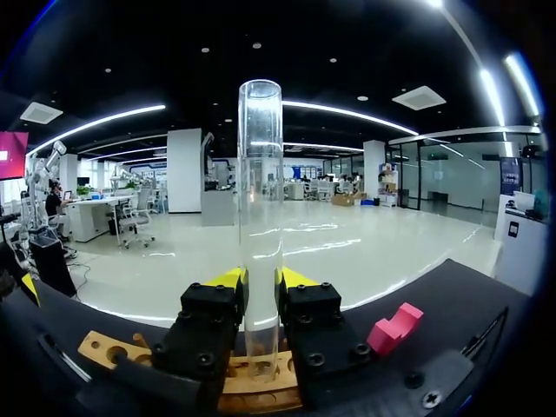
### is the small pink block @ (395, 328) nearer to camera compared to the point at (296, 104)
yes

